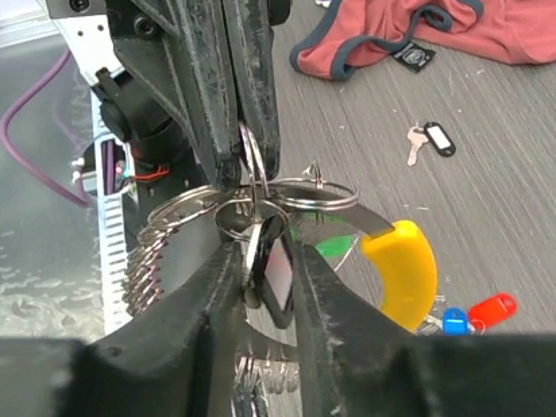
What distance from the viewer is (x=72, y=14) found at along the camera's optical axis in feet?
0.54

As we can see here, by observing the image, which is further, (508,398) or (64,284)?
(64,284)

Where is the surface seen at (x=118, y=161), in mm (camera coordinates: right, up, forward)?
(-186, 55, 614)

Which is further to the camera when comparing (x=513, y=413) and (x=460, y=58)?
(x=460, y=58)

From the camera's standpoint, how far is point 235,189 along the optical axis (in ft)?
0.40

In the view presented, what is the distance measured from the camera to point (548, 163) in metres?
0.56

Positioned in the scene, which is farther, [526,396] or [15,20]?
[15,20]

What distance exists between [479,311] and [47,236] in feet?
1.47

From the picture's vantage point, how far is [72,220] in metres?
0.58

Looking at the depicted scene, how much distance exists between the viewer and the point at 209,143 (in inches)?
4.67

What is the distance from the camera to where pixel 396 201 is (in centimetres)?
55.5

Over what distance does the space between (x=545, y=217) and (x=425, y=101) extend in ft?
0.61

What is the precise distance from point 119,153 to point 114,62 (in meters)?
0.17

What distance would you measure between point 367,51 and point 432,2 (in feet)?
0.34

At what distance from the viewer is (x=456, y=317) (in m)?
0.48

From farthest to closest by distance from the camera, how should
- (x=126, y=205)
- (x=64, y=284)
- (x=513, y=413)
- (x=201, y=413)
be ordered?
(x=126, y=205), (x=64, y=284), (x=201, y=413), (x=513, y=413)

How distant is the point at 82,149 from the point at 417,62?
1.368ft

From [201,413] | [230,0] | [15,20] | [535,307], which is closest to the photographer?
[201,413]

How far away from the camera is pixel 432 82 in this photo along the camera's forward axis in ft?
2.06

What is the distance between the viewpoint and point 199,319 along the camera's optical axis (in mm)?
90

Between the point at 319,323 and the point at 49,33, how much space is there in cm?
77.7

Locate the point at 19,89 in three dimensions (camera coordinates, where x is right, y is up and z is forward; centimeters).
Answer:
(-34.3, 15.7, 69.1)

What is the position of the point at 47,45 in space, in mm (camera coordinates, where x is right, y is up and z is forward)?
(-322, 229, 728)
